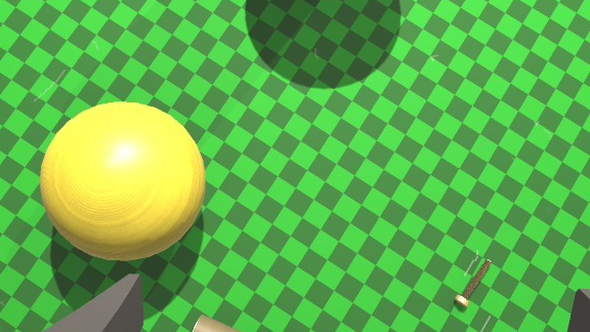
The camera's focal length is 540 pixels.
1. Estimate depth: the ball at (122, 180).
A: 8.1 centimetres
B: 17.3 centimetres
B: 17.3 centimetres
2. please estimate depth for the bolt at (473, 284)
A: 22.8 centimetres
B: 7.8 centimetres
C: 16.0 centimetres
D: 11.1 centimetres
A: 22.8 centimetres
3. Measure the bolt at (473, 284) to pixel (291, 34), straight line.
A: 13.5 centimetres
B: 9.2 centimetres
A: 13.5 centimetres
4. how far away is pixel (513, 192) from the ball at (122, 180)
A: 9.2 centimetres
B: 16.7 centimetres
B: 16.7 centimetres
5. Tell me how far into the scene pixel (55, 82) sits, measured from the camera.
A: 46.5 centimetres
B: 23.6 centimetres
B: 23.6 centimetres
